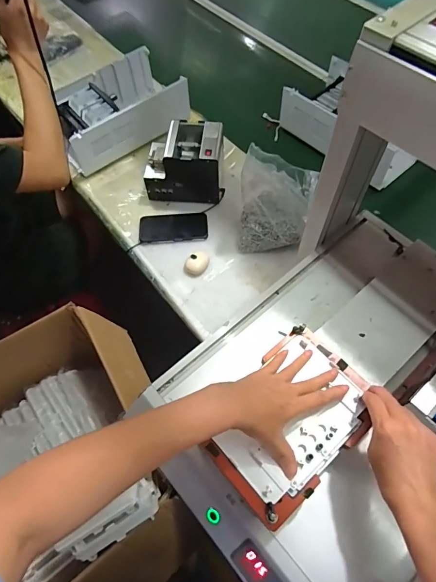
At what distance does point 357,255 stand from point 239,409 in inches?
15.67

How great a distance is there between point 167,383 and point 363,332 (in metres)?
0.31

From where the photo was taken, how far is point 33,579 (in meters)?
0.61

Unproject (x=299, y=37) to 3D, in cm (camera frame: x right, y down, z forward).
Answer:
(49.0, -152.8, 229.5)

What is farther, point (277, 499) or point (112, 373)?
point (112, 373)

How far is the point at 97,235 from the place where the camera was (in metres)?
1.25

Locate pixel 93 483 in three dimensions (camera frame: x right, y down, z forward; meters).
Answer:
(-0.107, 0.166, 0.311)

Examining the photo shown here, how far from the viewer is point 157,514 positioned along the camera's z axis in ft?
1.75

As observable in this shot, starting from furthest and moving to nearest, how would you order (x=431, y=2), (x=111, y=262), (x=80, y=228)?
(x=111, y=262)
(x=80, y=228)
(x=431, y=2)

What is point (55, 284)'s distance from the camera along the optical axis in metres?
1.23

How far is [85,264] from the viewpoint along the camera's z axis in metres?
1.28

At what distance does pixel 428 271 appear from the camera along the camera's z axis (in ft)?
1.99

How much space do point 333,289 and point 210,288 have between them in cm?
28.6

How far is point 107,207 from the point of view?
3.120ft

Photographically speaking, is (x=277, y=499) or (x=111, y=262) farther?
(x=111, y=262)

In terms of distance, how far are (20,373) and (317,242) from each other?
25.69 inches

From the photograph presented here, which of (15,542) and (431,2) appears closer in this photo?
(15,542)

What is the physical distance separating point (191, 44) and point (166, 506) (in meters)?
2.12

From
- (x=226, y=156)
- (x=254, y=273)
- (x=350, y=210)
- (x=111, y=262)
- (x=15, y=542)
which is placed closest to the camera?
(x=15, y=542)

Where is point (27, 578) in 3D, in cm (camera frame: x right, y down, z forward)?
(-32.7, 49.5, 61.5)

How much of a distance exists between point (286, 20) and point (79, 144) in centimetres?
194.8

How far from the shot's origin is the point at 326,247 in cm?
67.7

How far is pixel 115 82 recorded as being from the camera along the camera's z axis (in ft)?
3.49
